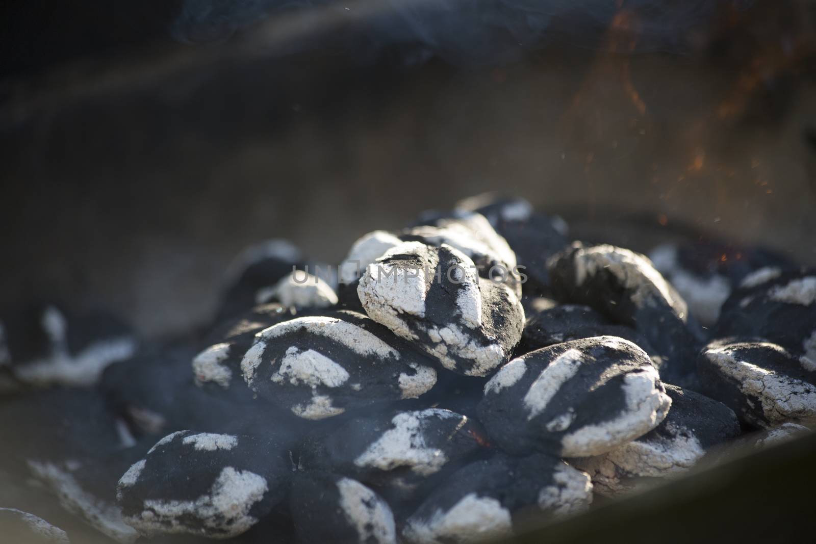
In real life, the ash-covered charcoal near (334,364) is about 5.8 cm long.
